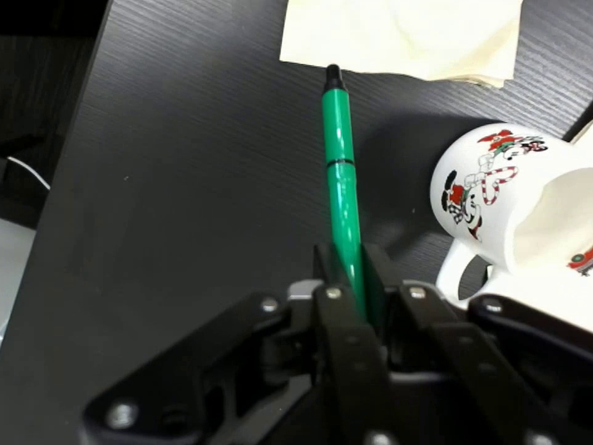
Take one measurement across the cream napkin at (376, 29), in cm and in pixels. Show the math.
Actual size: about 16.1 cm
Opposite edges: (285, 20), (516, 44)
Apparent size = sqrt((516 - 285)^2 + (44 - 20)^2) = 232 px
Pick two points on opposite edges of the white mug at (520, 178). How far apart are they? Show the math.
Actual size: about 10.7 cm
Opposite edges: (506, 124), (547, 272)
Apparent size = sqrt((547 - 506)^2 + (272 - 124)^2) = 154 px
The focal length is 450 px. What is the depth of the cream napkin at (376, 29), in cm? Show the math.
Depth = focal length * actual size / apparent size = 450 * 16.1 / 232 = 31.2 cm
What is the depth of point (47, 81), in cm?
113.8
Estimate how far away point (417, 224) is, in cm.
37.7
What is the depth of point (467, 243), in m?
0.323
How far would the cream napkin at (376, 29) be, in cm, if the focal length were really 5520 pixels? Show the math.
Depth = focal length * actual size / apparent size = 5520 * 16.1 / 232 = 383.1 cm
